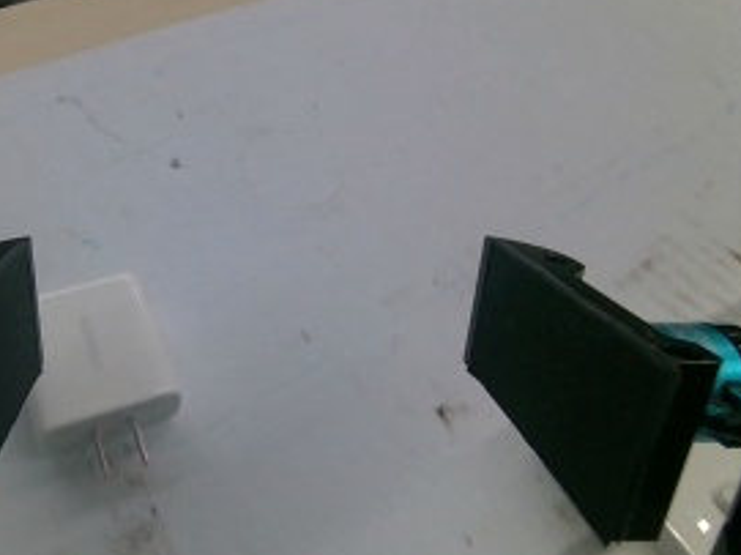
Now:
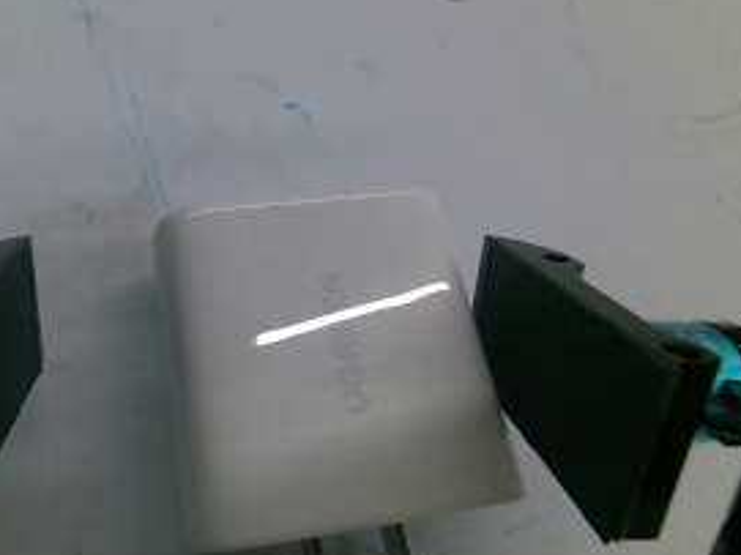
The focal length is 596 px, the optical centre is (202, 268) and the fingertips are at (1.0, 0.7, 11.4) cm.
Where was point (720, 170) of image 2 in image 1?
[322, 234]
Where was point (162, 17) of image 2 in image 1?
[14, 207]
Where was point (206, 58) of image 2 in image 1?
[38, 225]
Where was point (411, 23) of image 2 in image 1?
[152, 185]
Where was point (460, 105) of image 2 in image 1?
[180, 224]
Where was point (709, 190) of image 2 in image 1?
[316, 245]
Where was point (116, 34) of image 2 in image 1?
out of view
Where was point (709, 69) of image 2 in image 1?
[316, 181]
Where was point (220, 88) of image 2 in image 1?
[47, 239]
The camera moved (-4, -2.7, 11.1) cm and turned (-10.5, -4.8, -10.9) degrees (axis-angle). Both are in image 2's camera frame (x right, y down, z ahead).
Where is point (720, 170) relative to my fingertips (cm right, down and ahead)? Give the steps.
Same point in image 1: (322, 234)
Lens distortion: small
Corrected for the turn = (322, 234) rotated by (10.5, 4.8, 10.9) degrees = (394, 150)
Disparity in x = 394 - 720 = -326 px
Pixels from centre = 394 - 202 = 192 px
Depth = (focal length * move right - pixels from centre * move ahead) / disparity = (596 * (-4) - 192 * 11.1) / (-326) = (-2384 - 2131.2) / (-326) = -4515.2 / (-326) = 13.9 cm
Right of the camera = (x - centre x) * depth / focal length = (720 - 202) * 13.9 / 596 = 12.1 cm
Down from the camera = (y - centre y) * depth / focal length = (170 - 268) * 13.9 / 596 = -2.3 cm
Offset = (right, down, depth) - fingertips = (12.1, -2.3, 13.9) - (1.0, 0.7, 11.4) = (11.1, -3.0, 2.5) cm
If I closed now, would that point be between the fingertips? no
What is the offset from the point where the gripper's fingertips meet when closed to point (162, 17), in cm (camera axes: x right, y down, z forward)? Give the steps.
Same point in image 1: (14, 207)
Lens distortion: small
Corrected for the turn = (14, 207) rotated by (10.5, 4.8, 10.9) degrees = (86, 65)
Disparity in x = 86 - 162 = -76 px
Pixels from centre = 86 - 202 = -116 px
Depth = (focal length * move right - pixels from centre * move ahead) / disparity = (596 * (-4) - (-116) * 11.1) / (-76) = (-2384 - (-1287.6)) / (-76) = -1096.4 / (-76) = 14.4 cm
Right of the camera = (x - centre x) * depth / focal length = (162 - 202) * 14.4 / 596 = -1.0 cm
Down from the camera = (y - centre y) * depth / focal length = (17 - 268) * 14.4 / 596 = -6.1 cm
Offset = (right, down, depth) - fingertips = (-1.0, -6.1, 14.4) - (1.0, 0.7, 11.4) = (-2.0, -6.8, 3.0) cm
If I closed now, would that point be between the fingertips? no
